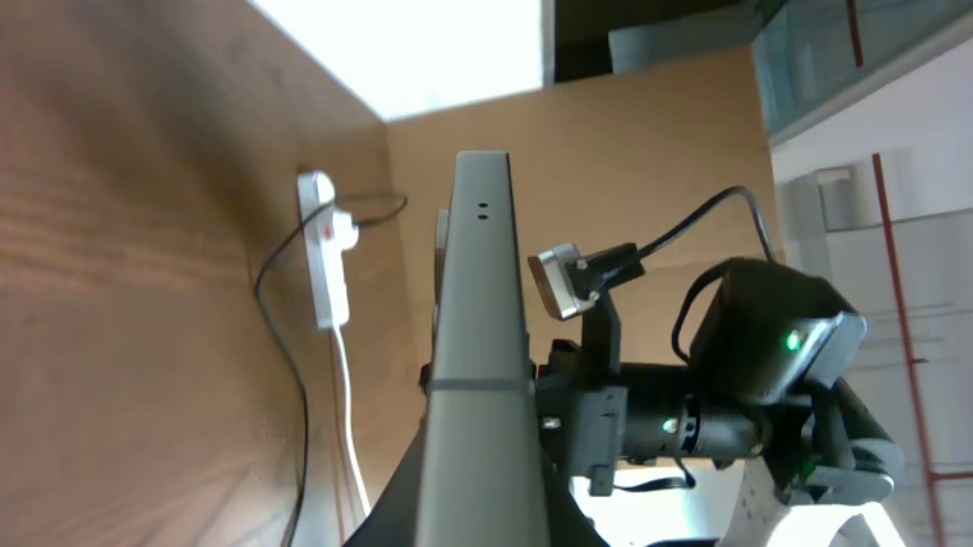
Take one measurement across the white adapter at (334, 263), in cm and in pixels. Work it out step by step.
True size ≈ 21.7 cm
Endpoints: (321, 171), (344, 323)
Size in the image = sqrt((344 - 321)^2 + (323 - 171)^2) = 154 px
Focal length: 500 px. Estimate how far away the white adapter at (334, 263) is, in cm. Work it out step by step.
Depth = focal length * true size / size in the image = 500 * 21.7 / 154 = 70.5 cm
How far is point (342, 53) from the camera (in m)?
0.811
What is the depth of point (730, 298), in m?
0.260
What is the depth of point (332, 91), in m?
0.847
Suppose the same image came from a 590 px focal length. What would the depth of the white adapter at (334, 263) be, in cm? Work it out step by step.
Depth = focal length * true size / size in the image = 590 * 21.7 / 154 = 83.1 cm
